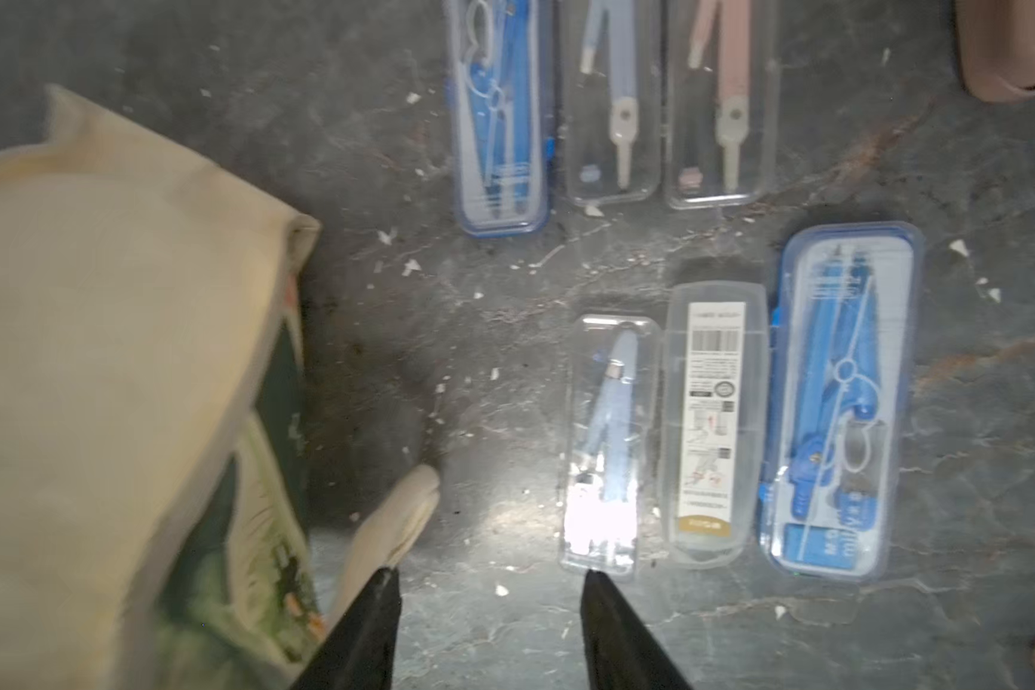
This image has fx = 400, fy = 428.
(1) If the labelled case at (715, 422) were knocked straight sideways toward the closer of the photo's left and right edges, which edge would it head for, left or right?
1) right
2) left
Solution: 1
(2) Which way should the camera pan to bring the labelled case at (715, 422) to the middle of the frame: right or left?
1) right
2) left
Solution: 1
